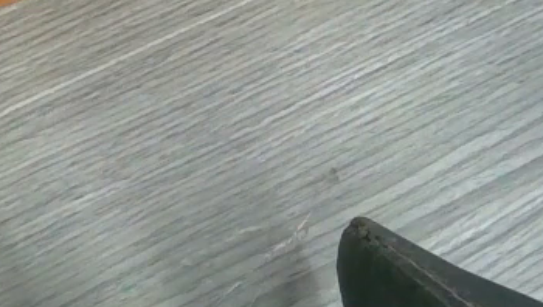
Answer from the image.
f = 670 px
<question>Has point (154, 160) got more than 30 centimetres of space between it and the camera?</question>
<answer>No.</answer>
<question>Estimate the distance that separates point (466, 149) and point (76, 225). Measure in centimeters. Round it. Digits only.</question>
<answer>11</answer>
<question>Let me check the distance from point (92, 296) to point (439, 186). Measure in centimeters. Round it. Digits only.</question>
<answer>10</answer>
